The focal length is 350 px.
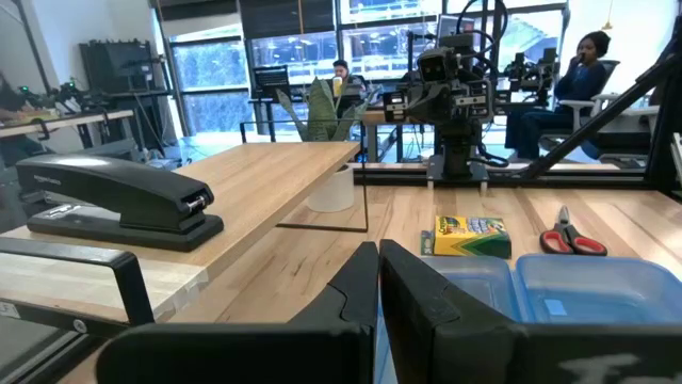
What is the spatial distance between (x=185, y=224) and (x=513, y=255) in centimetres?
41.3

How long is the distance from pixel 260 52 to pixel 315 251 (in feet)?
12.33

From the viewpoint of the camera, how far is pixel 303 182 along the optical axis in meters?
0.34

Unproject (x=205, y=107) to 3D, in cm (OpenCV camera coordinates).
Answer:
(-172.5, -109.4, 426.2)

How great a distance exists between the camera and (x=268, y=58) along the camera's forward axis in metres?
3.77

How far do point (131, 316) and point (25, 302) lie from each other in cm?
6.7

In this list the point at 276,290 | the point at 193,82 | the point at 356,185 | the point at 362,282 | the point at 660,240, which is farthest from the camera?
the point at 193,82

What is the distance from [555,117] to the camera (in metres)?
2.66

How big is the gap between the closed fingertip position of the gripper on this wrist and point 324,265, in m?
0.37

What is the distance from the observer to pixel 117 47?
3.49m

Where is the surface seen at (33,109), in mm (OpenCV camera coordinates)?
(-2422, -672, 2662)

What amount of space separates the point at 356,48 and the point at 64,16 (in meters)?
2.89

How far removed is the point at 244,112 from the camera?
4189 mm

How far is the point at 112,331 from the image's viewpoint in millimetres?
164

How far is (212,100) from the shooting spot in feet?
13.88

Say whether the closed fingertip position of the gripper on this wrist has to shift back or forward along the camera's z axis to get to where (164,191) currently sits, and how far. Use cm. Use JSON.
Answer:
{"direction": "forward", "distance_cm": 11.0}

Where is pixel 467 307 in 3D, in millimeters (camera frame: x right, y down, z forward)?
(23, 21, 64)

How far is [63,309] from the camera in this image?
168 mm

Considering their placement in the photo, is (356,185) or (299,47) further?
(299,47)

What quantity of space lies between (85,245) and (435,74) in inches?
20.73

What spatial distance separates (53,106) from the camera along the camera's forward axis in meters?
2.83

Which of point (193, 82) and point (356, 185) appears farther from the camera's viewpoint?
point (193, 82)

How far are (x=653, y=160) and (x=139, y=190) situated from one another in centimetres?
81.4

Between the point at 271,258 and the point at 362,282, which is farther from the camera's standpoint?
the point at 271,258

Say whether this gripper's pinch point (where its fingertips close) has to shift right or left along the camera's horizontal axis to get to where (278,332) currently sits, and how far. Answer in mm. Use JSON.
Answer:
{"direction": "left", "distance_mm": 17}

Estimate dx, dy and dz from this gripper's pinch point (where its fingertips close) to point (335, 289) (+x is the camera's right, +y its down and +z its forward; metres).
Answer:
(-0.012, 0.000, -0.038)

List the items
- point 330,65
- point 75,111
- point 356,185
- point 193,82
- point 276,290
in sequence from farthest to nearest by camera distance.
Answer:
point 193,82 > point 330,65 > point 75,111 > point 356,185 > point 276,290
